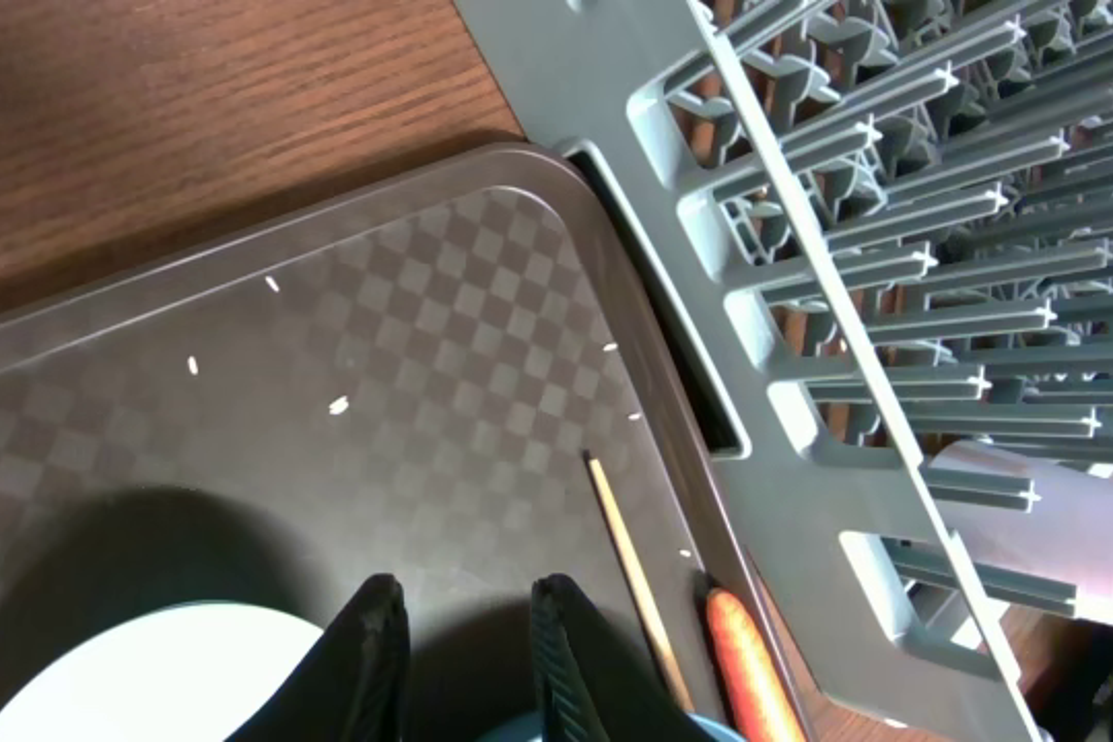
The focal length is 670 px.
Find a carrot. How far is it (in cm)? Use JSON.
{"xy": [761, 707], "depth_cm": 29.6}
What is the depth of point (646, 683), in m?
0.06
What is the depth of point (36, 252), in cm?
21.8
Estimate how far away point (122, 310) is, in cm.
22.4
